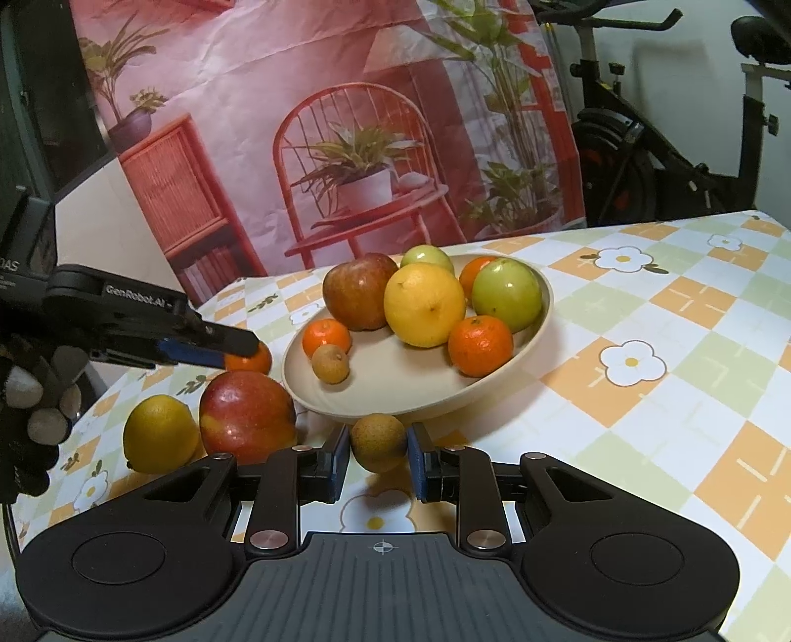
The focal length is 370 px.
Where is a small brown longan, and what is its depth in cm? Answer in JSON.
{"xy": [377, 442], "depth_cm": 12.8}
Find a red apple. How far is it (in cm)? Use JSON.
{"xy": [358, 292], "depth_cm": 27.5}
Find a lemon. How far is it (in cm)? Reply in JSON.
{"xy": [159, 439], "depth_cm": 21.8}
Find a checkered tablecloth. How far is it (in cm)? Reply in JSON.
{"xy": [667, 371], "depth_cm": 15.8}
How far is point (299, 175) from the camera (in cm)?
80.8
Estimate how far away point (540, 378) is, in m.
0.198
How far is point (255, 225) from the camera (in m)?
0.828
